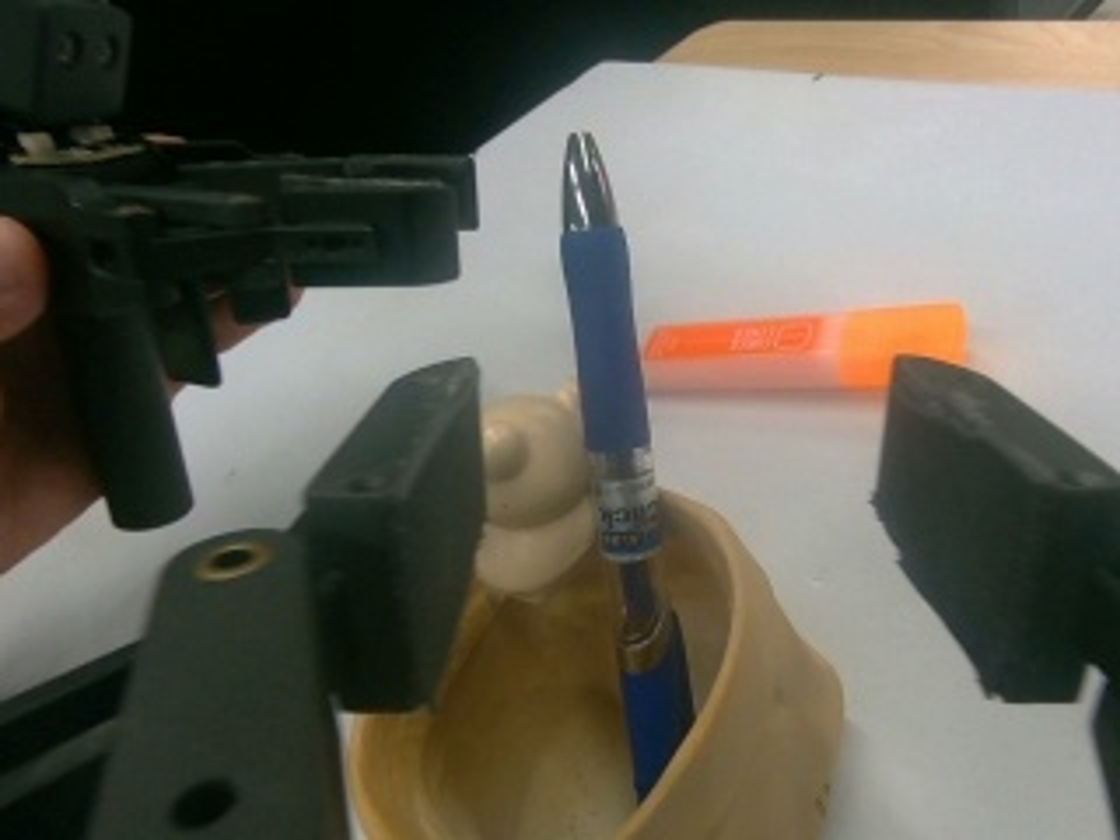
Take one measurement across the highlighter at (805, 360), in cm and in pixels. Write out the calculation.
Physical size ≈ 2.4 cm
Endpoints: (802, 317), (808, 387)
Size in pixels = √((808 − 802)² + (387 − 317)²) = 70 px
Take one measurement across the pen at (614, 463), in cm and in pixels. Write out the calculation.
Physical size ≈ 1.0 cm
Endpoints: (592, 467), (651, 459)
Size in pixels = √((651 − 592)² + (467 − 459)²) = 60 px
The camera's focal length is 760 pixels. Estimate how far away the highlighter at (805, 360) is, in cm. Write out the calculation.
Depth = focal length × physical size ÷ size in pixels = 760 × 2.4 ÷ 70 = 26.1 cm
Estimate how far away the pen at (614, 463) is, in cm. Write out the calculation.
Depth = focal length × physical size ÷ size in pixels = 760 × 1.0 ÷ 60 = 12.7 cm
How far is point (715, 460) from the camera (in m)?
0.250
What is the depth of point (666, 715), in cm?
14.4
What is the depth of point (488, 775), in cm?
16.5
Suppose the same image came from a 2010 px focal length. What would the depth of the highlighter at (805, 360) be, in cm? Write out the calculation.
Depth = focal length × physical size ÷ size in pixels = 2010 × 2.4 ÷ 70 = 68.9 cm
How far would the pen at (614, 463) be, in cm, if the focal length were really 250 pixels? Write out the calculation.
Depth = focal length × physical size ÷ size in pixels = 250 × 1.0 ÷ 60 = 4.2 cm
